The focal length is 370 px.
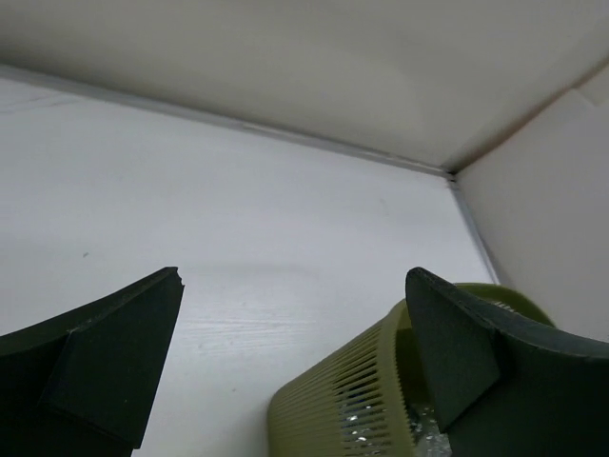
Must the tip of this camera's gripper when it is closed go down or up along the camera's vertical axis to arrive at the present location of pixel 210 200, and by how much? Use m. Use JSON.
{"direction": "up", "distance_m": 0.072}

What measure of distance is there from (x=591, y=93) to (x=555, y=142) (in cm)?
11.9

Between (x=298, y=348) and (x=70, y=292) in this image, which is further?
(x=298, y=348)

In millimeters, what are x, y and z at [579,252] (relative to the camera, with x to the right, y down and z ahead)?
(593, 41, 803)

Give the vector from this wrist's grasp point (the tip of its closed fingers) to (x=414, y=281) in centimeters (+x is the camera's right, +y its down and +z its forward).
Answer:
(4.6, 0.2, -1.0)

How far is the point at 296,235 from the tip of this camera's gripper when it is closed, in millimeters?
524

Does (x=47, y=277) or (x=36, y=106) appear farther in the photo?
(x=36, y=106)

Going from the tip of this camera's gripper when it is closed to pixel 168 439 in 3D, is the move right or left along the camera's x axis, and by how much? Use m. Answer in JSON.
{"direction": "left", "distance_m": 0.156}

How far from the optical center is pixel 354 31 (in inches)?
25.71

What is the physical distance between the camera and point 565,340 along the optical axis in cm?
7.4

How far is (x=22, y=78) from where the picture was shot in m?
0.577

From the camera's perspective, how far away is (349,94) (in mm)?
776

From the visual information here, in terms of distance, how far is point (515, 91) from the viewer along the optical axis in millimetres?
846

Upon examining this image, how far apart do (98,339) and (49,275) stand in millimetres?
455

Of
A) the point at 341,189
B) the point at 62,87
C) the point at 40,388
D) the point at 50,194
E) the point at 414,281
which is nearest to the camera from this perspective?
the point at 40,388

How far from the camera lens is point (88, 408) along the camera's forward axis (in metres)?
0.087

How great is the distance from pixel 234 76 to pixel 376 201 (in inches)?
15.30

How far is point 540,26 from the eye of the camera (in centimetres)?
70.6

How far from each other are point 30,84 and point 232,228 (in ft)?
1.267

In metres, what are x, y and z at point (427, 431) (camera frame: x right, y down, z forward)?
(0.137, 0.224, 0.419)

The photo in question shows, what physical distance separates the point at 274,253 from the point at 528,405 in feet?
1.878

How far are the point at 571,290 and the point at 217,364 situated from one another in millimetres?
765

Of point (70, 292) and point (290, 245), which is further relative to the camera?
point (290, 245)

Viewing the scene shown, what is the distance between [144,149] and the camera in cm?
61.4

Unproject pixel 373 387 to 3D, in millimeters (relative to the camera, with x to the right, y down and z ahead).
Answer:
(51, 118, 283)

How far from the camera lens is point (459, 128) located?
925mm

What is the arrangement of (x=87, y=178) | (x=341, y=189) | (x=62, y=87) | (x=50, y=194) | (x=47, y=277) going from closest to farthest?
(x=47, y=277), (x=50, y=194), (x=87, y=178), (x=62, y=87), (x=341, y=189)
